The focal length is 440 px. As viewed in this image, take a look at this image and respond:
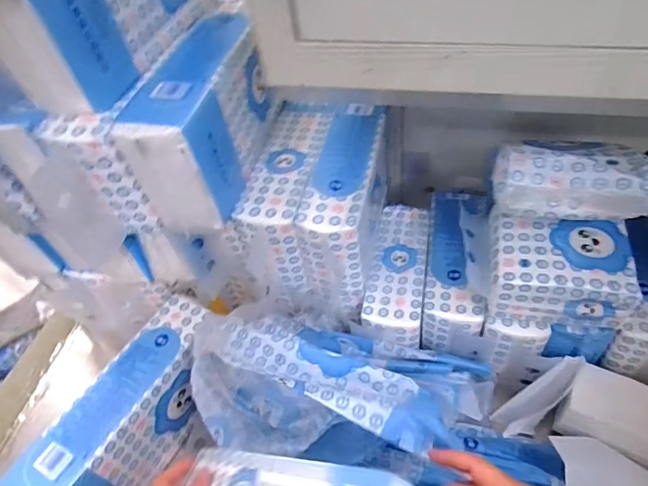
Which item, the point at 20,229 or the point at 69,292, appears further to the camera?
the point at 69,292

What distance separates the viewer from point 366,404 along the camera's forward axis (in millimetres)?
466

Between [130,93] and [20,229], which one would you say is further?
[20,229]

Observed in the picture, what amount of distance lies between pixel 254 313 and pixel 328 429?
193mm

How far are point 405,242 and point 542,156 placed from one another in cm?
27.0

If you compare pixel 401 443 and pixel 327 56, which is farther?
pixel 401 443

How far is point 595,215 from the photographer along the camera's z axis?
1.585 ft

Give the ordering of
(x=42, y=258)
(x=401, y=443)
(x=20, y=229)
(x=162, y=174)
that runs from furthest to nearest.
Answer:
(x=42, y=258) > (x=20, y=229) > (x=162, y=174) > (x=401, y=443)

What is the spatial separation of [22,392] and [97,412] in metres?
0.288

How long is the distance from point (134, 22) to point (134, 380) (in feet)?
1.512

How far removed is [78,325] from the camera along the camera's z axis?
0.860 meters

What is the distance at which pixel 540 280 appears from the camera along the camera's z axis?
535 millimetres

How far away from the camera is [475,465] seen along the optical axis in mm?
397

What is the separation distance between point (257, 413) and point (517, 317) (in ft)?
1.255

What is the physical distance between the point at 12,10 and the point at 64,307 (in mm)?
583

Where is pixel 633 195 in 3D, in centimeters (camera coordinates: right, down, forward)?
(34.1, -5.2, 46.2)

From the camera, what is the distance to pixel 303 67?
417 mm

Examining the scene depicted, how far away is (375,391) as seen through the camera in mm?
531

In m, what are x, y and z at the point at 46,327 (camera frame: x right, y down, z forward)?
(-0.512, 0.157, 0.843)

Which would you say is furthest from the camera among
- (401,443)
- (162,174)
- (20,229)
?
(20,229)

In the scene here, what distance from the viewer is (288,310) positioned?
2.427ft

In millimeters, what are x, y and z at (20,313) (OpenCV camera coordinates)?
(-852, 198, 1289)

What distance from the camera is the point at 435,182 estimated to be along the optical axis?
89.0cm
